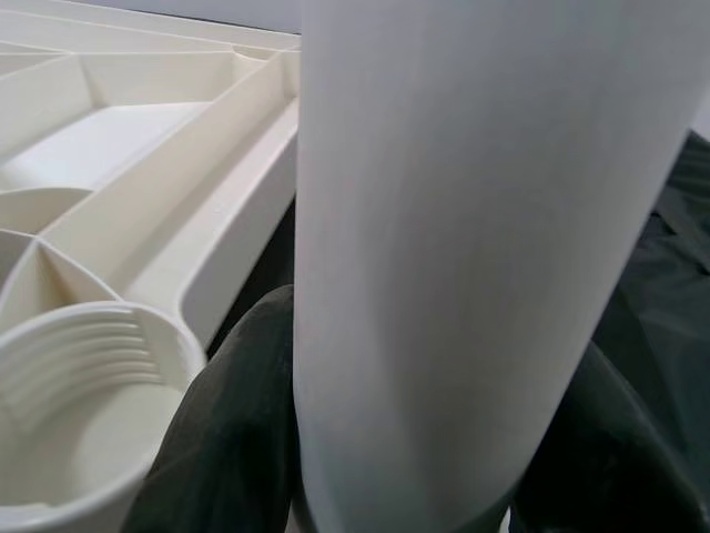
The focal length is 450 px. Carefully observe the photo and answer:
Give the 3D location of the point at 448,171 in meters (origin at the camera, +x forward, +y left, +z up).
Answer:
(0.053, -0.011, 0.011)

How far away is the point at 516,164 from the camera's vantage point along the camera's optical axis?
0.169ft

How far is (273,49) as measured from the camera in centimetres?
34.7

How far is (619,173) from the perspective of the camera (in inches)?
2.11

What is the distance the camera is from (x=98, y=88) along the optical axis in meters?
0.316

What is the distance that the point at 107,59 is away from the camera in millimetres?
319

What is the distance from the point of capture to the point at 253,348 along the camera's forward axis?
2.47 inches

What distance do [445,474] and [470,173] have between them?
3.7cm

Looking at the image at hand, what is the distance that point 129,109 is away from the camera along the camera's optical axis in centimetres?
31.7

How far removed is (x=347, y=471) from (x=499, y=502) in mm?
21

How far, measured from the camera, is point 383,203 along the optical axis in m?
0.057

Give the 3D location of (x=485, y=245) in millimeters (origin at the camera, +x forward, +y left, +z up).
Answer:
(56, -16, 2)

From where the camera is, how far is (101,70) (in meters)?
0.318

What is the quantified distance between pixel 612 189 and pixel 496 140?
0.054 feet

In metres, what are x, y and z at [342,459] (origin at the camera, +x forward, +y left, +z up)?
(0.058, 0.002, -0.026)

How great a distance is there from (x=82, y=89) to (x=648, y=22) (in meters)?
0.359

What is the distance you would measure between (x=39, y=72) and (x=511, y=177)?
1.172 ft

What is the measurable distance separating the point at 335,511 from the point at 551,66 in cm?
6.0
